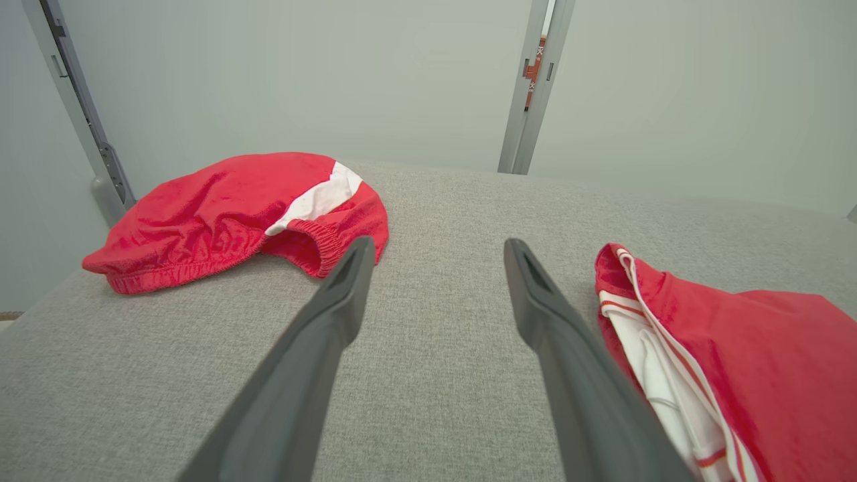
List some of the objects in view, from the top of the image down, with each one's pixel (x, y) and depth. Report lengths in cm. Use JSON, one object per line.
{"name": "red and white garment", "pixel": [304, 209], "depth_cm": 26.7}
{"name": "red and white garment", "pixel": [750, 386], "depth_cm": 17.1}

